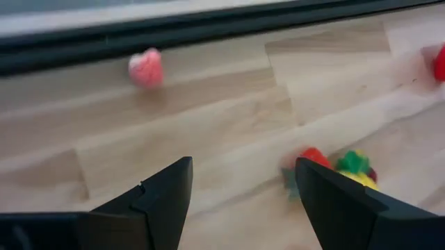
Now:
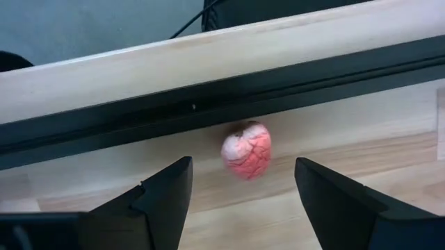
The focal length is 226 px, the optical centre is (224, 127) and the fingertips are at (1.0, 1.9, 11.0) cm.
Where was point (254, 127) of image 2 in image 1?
[151, 49]
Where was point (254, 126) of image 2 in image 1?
[151, 48]
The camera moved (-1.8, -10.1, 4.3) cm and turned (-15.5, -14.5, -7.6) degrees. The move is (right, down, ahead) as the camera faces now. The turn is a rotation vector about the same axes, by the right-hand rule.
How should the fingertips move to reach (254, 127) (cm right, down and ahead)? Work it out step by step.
Match in image 1: (151, 49)
Lens distortion: small
Without the rotation = (151, 49) rotated by (15.5, 14.5, 7.6) degrees = (221, -29)
Shift in y = -29 - 127 = -156 px
Pixels from centre = -29 - 127 = -156 px
Depth = (focal length * move down - pixels from centre * move ahead) / shift = (226 * (-10.1) - (-156) * 4.3) / (-156) = (-2282.6 - (-670.8)) / (-156) = -1611.8 / (-156) = 10.3 cm
Right of the camera = (x - centre x) * depth / focal length = (254 - 224) * 10.3 / 226 = 1.4 cm
Down from the camera = (y - centre y) * depth / focal length = (127 - 127) * 10.3 / 226 = 0.0 cm
Offset = (right, down, depth) - fingertips = (1.4, 0.0, 10.3) - (1.0, 1.9, 11.0) = (0.4, -1.9, -0.7) cm
Between the fingers? no
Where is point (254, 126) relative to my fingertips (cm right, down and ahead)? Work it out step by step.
Match in image 1: (151, 48)
Lens distortion: small
Without the rotation = (151, 48) rotated by (15.5, 14.5, 7.6) degrees = (221, -31)
Shift in y = -31 - 126 = -157 px
Pixels from centre = -31 - 127 = -158 px
Depth = (focal length * move down - pixels from centre * move ahead) / shift = (226 * (-10.1) - (-158) * 4.3) / (-157) = (-2282.6 - (-679.4)) / (-157) = -1603.2 / (-157) = 10.2 cm
Right of the camera = (x - centre x) * depth / focal length = (254 - 224) * 10.2 / 226 = 1.4 cm
Down from the camera = (y - centre y) * depth / focal length = (126 - 127) * 10.2 / 226 = 0.0 cm
Offset = (right, down, depth) - fingertips = (1.4, 0.0, 10.2) - (1.0, 1.9, 11.0) = (0.4, -1.9, -0.8) cm
Between the fingers? no
